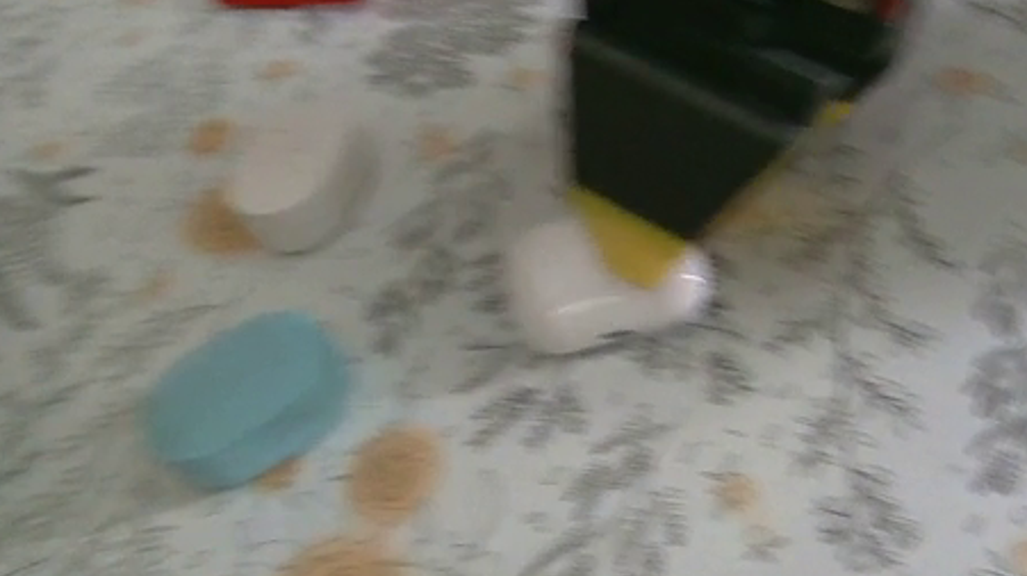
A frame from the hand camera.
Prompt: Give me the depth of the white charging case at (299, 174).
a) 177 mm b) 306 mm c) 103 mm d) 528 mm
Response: b) 306 mm

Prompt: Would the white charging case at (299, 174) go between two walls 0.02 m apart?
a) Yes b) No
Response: b) No

